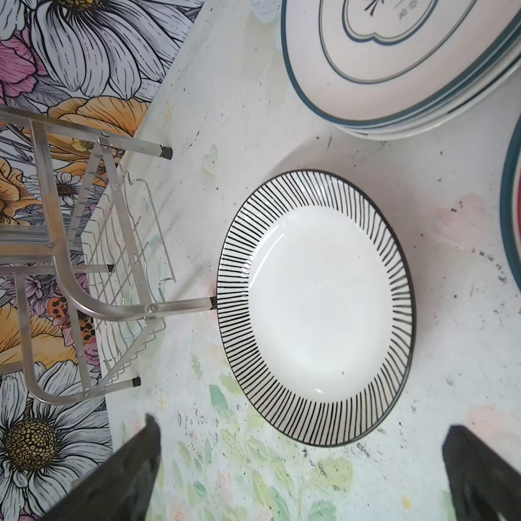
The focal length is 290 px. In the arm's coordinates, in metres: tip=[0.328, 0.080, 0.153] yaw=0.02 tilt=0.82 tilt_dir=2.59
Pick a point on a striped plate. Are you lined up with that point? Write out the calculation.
Striped plate: at (318, 306)
Going straight down, the gripper lands at: (437, 344)
Gap right in the image ≈ -0.099 m
Gap up in the image ≈ 0.015 m
Image right, in the arm's axes = (cos(yaw), sin(yaw)) = (cos(0.02), sin(0.02)) = (1.000, 0.020)
Image up, in the arm's axes = (-sin(yaw), cos(yaw)) = (-0.020, 1.000)
Move = gap right · image right + gap up · image up = -0.099 · (1.000, 0.020) + 0.015 · (-0.020, 1.000) = (-0.099, 0.013) m
Goal = tip + move = (0.328, 0.080) + (-0.099, 0.013) = (0.229, 0.093) m
Distance to move = √((-0.099)² + 0.013²) = 0.100 m
Lined up (within 0.02 m)? 0.100 ≥ 0.02, so no
